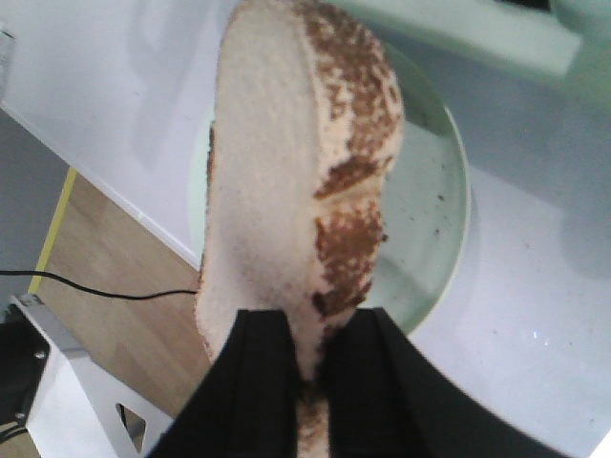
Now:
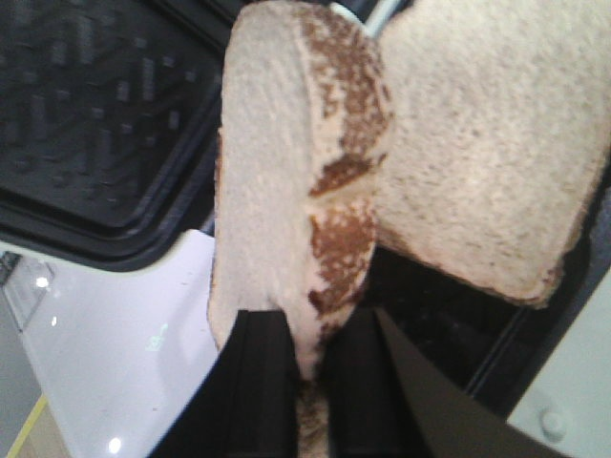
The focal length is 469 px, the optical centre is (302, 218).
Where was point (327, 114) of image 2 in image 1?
moved
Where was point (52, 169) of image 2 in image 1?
out of view
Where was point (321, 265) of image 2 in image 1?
moved
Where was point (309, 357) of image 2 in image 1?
moved
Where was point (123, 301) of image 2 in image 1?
[106, 42]
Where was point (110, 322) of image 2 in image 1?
[97, 62]
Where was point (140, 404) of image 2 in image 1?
[139, 110]
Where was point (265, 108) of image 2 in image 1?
moved
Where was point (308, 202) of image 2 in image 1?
moved
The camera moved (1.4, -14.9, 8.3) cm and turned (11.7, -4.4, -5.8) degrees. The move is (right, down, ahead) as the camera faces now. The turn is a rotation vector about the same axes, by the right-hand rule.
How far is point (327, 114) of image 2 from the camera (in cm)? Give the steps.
In image 1: it moved, so can't triangulate
Estimated depth ≈ 8.3 cm
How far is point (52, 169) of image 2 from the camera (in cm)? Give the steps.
In image 1: out of view, so can't triangulate
Estimated depth ≈ 19.2 cm
